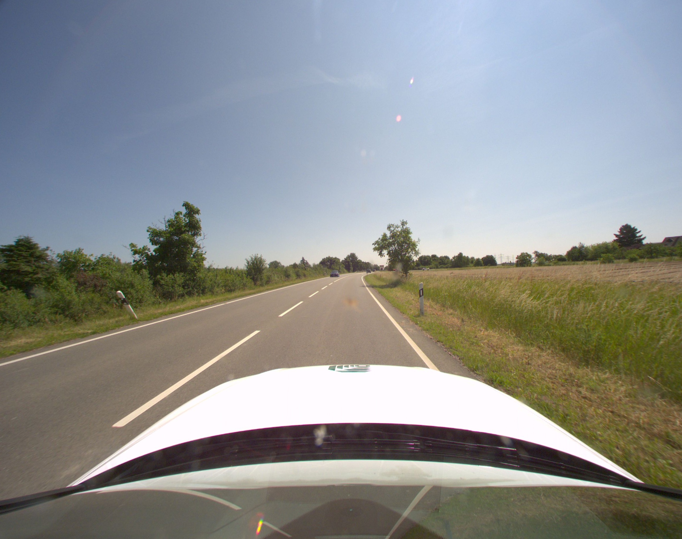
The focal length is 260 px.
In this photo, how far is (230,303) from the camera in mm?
11870

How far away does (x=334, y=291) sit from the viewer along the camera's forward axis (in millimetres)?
17909

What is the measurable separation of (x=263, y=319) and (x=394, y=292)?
10.9 metres

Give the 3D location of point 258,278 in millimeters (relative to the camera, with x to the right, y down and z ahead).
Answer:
(-8506, 996, 24816)

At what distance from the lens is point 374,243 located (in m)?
25.0

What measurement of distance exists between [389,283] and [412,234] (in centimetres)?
555

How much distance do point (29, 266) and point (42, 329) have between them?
46.1m

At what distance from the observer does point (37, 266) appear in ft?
119

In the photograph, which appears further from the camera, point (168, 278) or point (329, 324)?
point (168, 278)

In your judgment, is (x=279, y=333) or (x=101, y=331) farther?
(x=101, y=331)

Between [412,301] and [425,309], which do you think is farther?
[412,301]

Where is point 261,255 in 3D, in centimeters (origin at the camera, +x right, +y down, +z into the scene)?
(-851, -123, 2587)

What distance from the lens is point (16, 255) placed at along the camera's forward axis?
3471cm

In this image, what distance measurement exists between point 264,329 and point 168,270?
1314 cm

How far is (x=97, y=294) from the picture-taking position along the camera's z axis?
962 centimetres

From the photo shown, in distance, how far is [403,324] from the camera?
687cm

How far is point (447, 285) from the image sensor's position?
12.7 metres

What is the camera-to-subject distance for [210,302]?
12.7 m

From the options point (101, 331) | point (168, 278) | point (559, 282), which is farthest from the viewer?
point (168, 278)

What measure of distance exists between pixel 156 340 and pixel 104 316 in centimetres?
558

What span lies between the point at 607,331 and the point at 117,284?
16072mm

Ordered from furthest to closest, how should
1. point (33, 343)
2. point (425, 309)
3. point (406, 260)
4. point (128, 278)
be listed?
point (406, 260) > point (128, 278) > point (425, 309) > point (33, 343)

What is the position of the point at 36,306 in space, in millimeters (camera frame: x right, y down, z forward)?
(-9864, 1202, 8135)
